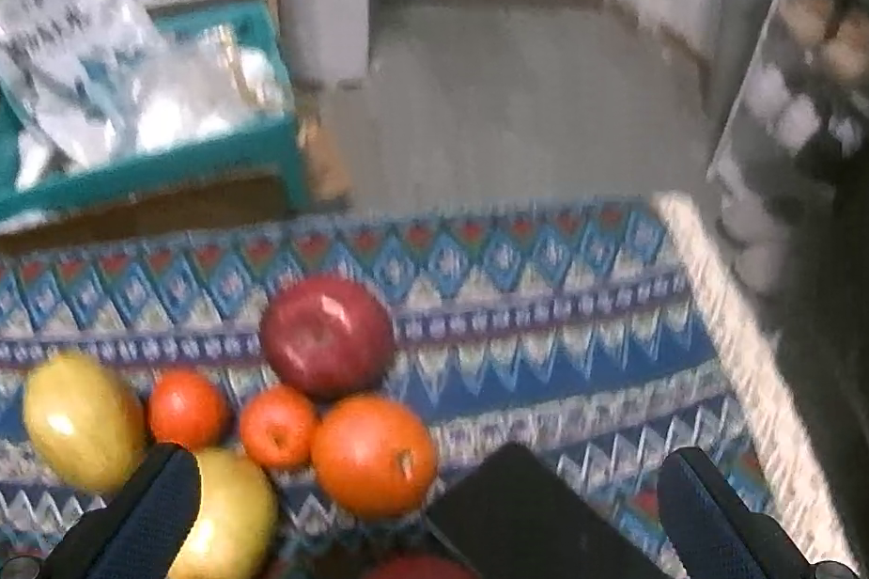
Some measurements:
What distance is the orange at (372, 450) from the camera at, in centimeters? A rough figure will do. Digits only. 27
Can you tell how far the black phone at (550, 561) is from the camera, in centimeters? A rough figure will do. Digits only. 27
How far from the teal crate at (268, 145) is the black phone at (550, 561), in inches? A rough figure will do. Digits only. 17
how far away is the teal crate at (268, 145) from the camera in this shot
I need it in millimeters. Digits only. 530
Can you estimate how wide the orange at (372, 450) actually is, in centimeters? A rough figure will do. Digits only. 6
